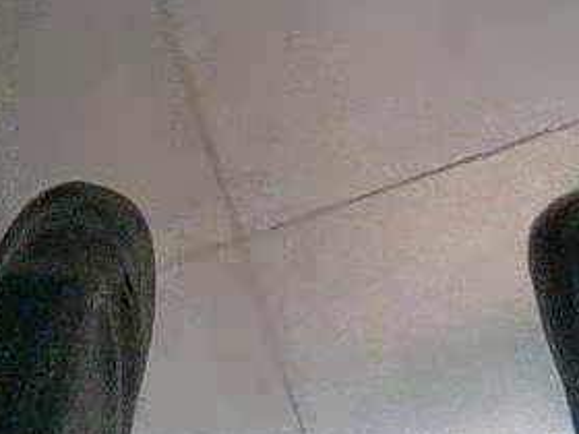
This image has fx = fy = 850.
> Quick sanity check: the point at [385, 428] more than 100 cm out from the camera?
No.
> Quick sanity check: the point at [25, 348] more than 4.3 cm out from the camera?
Yes.
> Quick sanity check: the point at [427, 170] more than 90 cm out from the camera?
No.
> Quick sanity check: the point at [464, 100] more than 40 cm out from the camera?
Yes.
